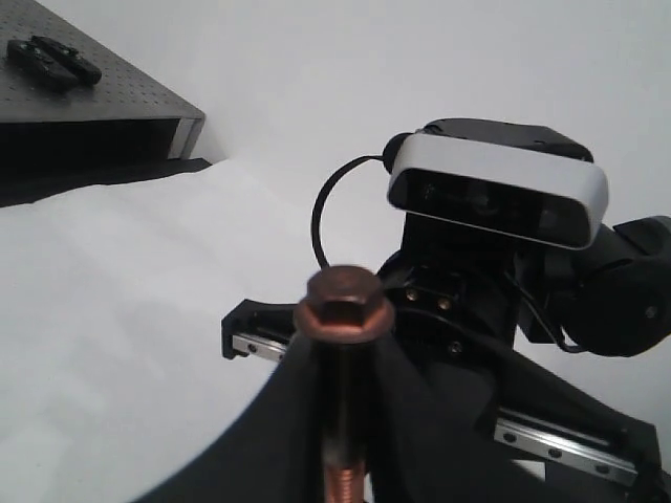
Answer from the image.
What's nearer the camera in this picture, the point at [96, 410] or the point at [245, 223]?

The point at [96, 410] is in front.

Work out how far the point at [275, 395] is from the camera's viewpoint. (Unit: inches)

Its depth is about 3.4 inches.

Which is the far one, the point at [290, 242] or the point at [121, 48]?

The point at [121, 48] is more distant.

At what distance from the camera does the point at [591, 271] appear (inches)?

10.1 inches, roughly.

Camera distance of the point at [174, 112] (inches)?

It's 30.9 inches away.

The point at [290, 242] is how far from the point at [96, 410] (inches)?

About 15.8 inches.

